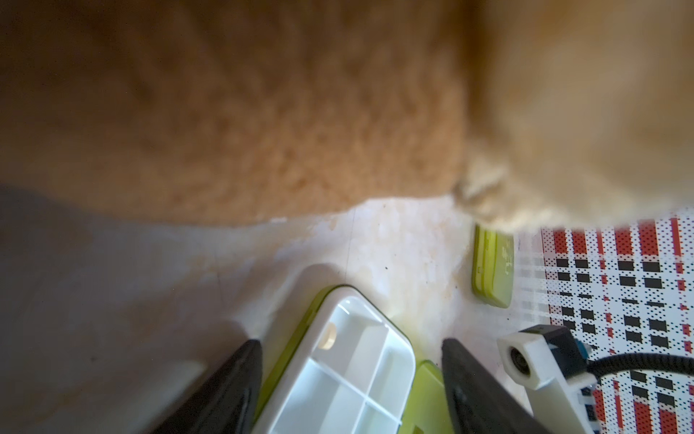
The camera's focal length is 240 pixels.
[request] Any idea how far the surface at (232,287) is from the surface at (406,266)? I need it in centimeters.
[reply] Best guess: 11.7 centimeters.
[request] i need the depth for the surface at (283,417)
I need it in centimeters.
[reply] Maybe 10.1 centimeters.
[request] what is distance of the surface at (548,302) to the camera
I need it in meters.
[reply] Around 0.610 meters.
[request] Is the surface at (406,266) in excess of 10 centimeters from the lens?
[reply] yes
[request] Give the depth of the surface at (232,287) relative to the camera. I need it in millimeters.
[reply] I'd estimate 91 millimeters.
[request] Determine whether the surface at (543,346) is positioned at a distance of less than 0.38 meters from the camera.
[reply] yes
